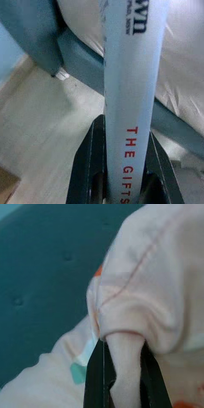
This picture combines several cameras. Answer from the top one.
<question>From the camera, how far is the pale wood floor seen at (41, 123)?</question>
<answer>Somewhere near 735 mm.</answer>
<question>Tell me the distance from the camera to the spot at (156, 161).</question>
<answer>Estimated at 70 mm.</answer>
<question>How far back from the lens is the spot at (64, 13)?</question>
<answer>Roughly 398 mm.</answer>
<question>Distance of the spot at (34, 187) from camera < 1300 mm?</question>
<answer>Yes</answer>
<question>the spot at (48, 124) vs the spot at (167, 99), which is further away</question>
<answer>That would be the spot at (48, 124).</answer>
<question>what is distance of the spot at (153, 188) to the camera</question>
<answer>67 mm from the camera.</answer>
